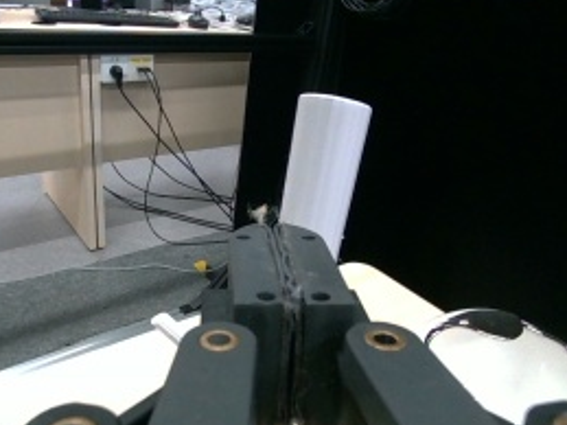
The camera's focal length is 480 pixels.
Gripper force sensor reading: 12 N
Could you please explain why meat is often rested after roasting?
Resting helps the meat keep more of its juices when it is sliced.

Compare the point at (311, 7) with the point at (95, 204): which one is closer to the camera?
The point at (311, 7) is in front.

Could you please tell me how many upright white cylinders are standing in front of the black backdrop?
There is one white cylinder.

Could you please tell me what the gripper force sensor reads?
It reads 12 N.

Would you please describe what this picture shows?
A dark robot gripper with closed jaws is in the foreground, with a white cylinder and a black backdrop beyond it, and a desk with hanging cables on the left.

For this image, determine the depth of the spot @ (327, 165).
Maybe 0.127 m.

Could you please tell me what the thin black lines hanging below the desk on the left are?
They are electrical cables.

